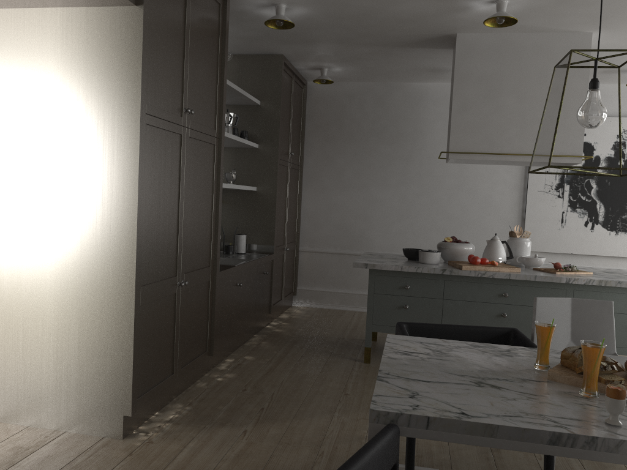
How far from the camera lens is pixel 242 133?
15.1ft

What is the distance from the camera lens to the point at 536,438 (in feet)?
4.52

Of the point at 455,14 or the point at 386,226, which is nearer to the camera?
the point at 455,14

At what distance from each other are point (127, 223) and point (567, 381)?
185 cm

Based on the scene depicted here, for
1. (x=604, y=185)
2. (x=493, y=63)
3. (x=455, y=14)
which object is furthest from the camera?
(x=604, y=185)

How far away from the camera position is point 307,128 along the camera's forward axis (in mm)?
5719

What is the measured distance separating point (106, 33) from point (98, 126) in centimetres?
41

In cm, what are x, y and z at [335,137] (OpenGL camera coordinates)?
(23, 102, -567)

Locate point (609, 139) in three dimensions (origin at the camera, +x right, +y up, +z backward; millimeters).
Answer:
(2802, 901, -5139)

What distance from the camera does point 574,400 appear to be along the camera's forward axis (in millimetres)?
1602

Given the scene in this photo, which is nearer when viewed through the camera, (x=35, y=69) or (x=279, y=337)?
(x=35, y=69)

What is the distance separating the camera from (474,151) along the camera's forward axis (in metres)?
3.89

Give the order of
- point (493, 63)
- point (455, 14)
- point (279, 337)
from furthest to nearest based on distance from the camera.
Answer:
1. point (279, 337)
2. point (493, 63)
3. point (455, 14)

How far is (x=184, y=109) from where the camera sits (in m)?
2.85

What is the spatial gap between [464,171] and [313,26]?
2333 millimetres

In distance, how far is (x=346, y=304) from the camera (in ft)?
18.8

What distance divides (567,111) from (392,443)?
125 inches

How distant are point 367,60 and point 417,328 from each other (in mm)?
2960

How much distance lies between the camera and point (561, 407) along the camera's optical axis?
60.5 inches

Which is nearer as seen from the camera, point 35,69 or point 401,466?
point 401,466

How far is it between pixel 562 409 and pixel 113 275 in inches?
73.5

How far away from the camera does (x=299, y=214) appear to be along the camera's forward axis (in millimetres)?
5736

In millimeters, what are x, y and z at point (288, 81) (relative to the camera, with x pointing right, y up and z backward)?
(-230, 1427, -5031)
